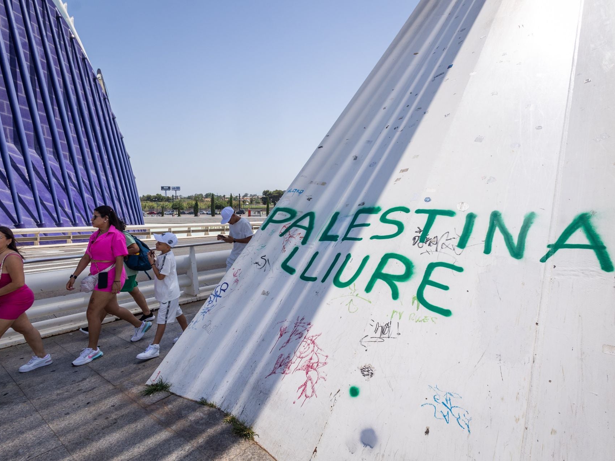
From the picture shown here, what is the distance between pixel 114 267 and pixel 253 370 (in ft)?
7.63

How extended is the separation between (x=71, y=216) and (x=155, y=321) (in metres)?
18.6

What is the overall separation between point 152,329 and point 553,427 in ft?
15.2

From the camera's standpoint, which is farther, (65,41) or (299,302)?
(65,41)

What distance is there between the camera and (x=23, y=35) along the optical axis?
2011 centimetres

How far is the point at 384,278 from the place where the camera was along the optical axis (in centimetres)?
278

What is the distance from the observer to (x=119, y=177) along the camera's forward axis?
28784 millimetres

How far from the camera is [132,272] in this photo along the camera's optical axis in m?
4.71

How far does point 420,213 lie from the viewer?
299 cm

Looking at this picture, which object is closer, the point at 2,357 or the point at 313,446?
the point at 313,446

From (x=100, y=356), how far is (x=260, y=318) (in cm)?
221

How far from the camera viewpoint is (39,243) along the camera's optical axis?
54.2 feet

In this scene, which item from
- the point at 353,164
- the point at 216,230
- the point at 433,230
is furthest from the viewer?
the point at 216,230

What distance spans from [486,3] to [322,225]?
3756 millimetres

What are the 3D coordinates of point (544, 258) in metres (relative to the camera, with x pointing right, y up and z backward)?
(1.55, -0.18, -2.35)

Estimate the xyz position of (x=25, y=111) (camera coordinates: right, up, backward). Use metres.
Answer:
(-14.99, 6.33, -19.46)

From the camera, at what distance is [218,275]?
279 inches

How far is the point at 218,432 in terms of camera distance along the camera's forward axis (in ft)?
8.44

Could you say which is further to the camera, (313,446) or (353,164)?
(353,164)

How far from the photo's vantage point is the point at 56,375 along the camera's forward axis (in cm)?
364

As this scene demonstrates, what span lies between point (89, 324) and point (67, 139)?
2266cm

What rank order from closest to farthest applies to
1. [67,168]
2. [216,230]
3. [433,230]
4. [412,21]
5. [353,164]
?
[433,230], [353,164], [412,21], [67,168], [216,230]

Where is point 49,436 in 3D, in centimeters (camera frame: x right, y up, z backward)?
(-186, -149, -264)
